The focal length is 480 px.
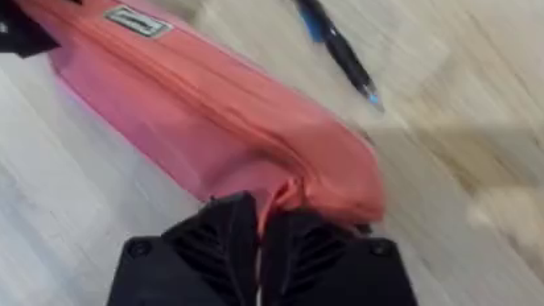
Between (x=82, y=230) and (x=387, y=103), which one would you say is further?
(x=82, y=230)

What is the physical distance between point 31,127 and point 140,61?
148 millimetres

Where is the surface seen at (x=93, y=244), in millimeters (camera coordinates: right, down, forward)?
(-123, 63, 326)

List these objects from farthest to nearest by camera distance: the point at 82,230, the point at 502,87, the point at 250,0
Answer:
1. the point at 82,230
2. the point at 250,0
3. the point at 502,87

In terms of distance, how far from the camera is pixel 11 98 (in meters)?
0.332

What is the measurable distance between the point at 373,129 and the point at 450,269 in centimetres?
9.6

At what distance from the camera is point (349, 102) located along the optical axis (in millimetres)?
296

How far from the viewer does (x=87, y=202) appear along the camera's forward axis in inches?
12.83

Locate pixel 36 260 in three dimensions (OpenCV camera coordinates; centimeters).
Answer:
(-16.7, 7.6, 33.3)

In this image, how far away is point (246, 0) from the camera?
0.999ft

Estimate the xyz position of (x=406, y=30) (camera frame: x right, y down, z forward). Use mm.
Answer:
(78, -71, 290)

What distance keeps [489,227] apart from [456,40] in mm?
111

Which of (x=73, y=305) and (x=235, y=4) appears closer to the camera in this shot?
(x=235, y=4)

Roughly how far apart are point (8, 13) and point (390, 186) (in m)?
0.226

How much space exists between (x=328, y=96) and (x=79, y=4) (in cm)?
14.7

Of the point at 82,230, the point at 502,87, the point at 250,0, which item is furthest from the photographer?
the point at 82,230

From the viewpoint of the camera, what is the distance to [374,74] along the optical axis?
0.294 m

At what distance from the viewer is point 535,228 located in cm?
28.2

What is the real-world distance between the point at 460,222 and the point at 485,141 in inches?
1.94

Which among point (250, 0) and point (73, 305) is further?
point (73, 305)

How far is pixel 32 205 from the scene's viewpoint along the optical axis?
0.333 m

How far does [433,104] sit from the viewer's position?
11.38 inches

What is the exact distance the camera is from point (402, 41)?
291 millimetres
